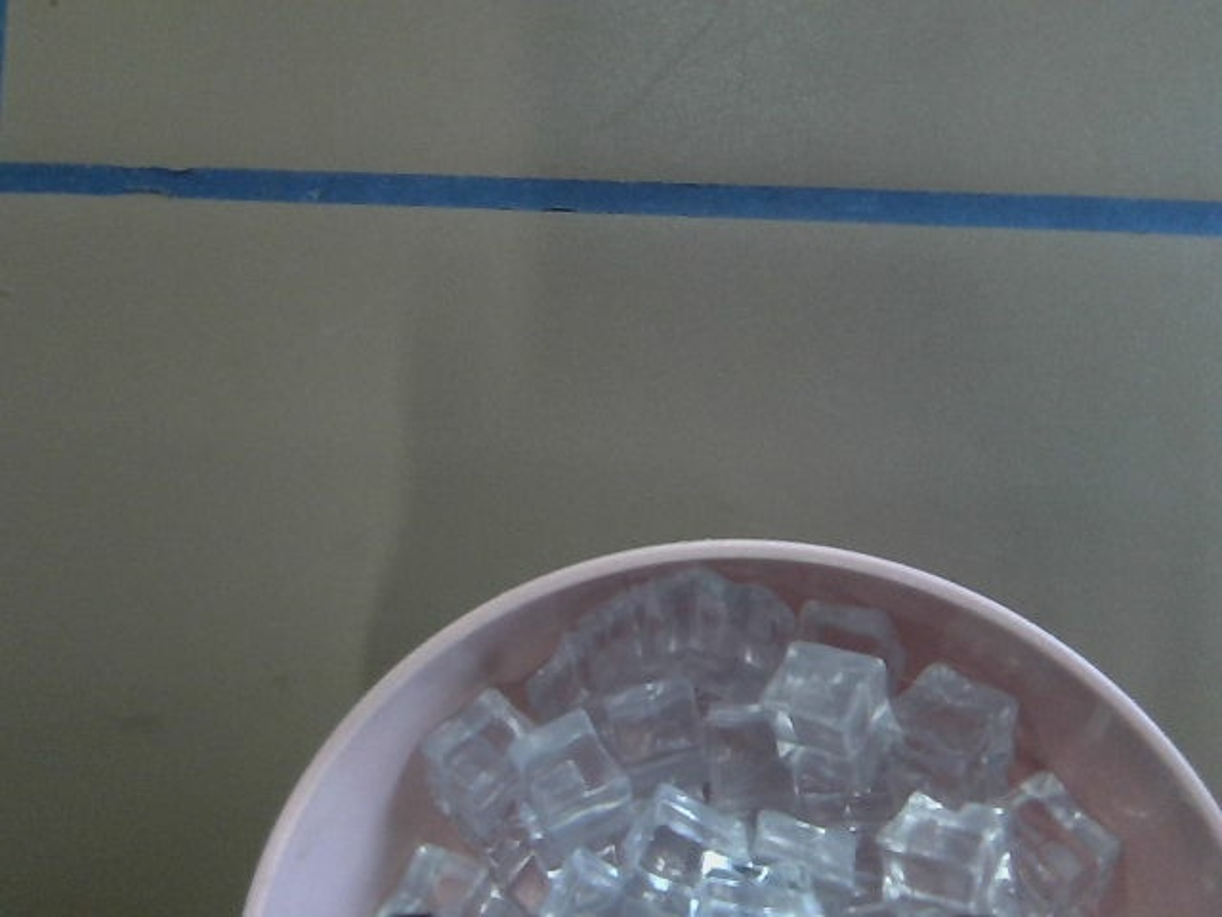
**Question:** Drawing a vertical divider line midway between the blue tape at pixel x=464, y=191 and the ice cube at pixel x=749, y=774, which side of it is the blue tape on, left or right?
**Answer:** left

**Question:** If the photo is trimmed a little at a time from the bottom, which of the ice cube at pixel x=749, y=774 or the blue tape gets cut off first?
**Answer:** the ice cube

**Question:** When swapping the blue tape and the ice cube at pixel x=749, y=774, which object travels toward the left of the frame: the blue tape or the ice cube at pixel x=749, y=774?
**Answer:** the ice cube

